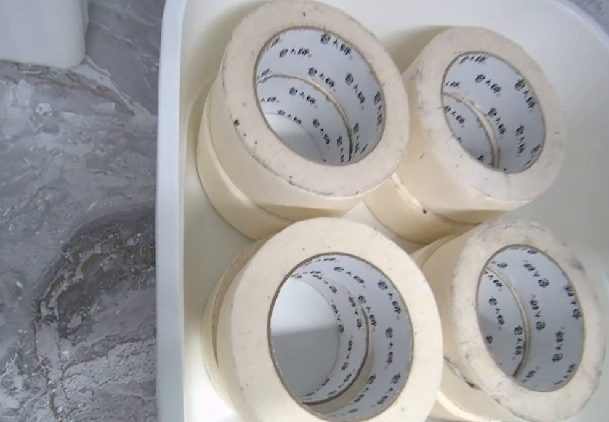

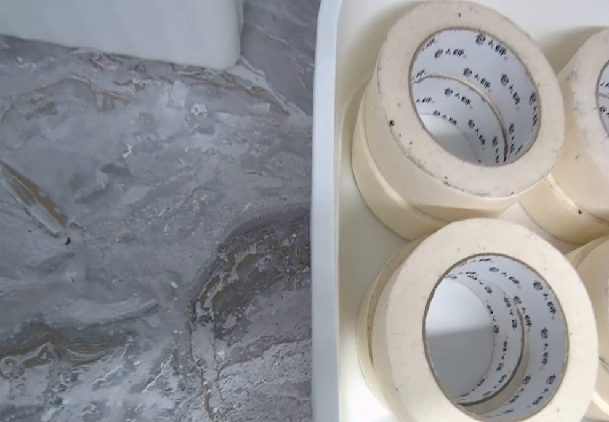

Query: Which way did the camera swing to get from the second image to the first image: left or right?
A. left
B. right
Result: B. right
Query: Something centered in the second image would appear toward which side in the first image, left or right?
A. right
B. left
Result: B. left
